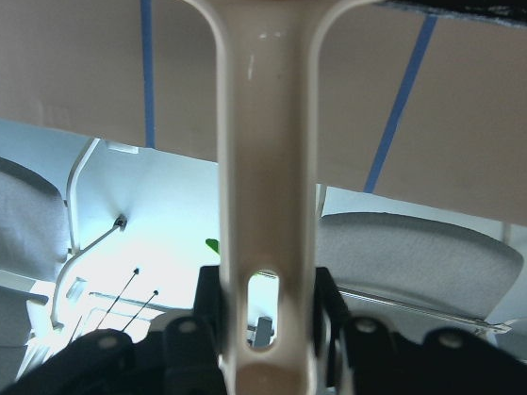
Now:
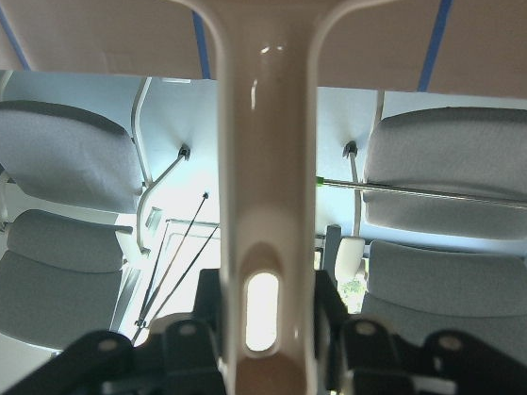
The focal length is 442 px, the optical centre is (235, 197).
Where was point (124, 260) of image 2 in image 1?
[32, 334]
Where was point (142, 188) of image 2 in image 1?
[67, 255]
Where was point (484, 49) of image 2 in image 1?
[429, 159]
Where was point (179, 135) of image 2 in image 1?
[117, 204]
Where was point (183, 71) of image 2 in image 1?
[125, 136]
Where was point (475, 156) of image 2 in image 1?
[408, 264]
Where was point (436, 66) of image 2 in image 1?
[383, 169]
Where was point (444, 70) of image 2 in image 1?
[390, 173]
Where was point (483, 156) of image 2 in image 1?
[415, 265]
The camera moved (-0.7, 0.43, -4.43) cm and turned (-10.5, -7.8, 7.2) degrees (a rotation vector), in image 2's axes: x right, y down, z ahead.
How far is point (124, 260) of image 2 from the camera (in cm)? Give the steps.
In image 1: (32, 334)
Lens distortion: small
Corrected for the turn = (32, 334) rotated by (10.5, 7.8, -7.2) degrees = (120, 263)
Parallax in x = 120 - 124 = -4 px, too small to triangulate
Estimated depth: about 153.4 cm
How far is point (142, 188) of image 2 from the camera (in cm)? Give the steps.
In image 1: (67, 255)
Lens distortion: small
Corrected for the turn = (67, 255) rotated by (10.5, 7.8, -7.2) degrees = (137, 189)
Parallax in x = 137 - 142 = -5 px, too small to triangulate
Estimated depth: about 155.2 cm
